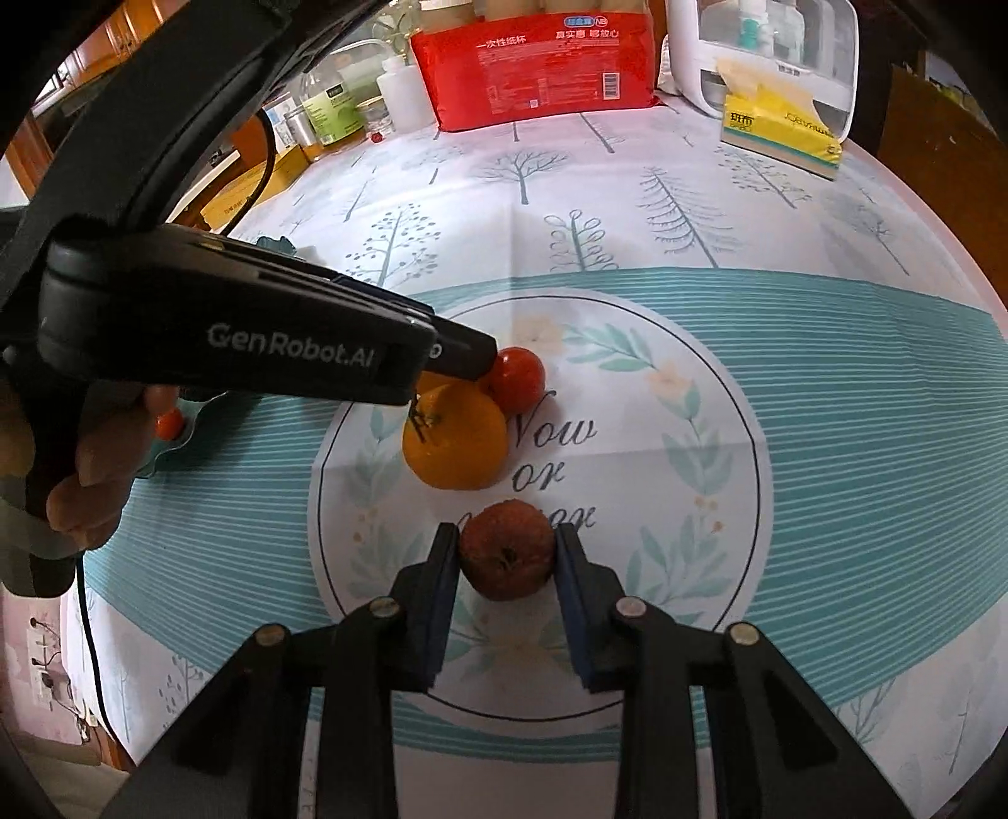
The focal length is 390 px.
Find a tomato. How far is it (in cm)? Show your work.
Position in the image: (515, 379)
Edges: (494, 363), (539, 400)
Size in pixels = √((539 - 494)² + (400 - 363)²) = 58 px
Actual size ≈ 2.3 cm
Distance = focal length · actual size / size in pixels = 390 · 2.3 / 58 = 15.5 cm
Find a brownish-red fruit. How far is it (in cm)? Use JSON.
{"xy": [506, 552], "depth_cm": 10.9}
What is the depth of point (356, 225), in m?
0.283
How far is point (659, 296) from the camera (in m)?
0.180
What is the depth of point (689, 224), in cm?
20.6
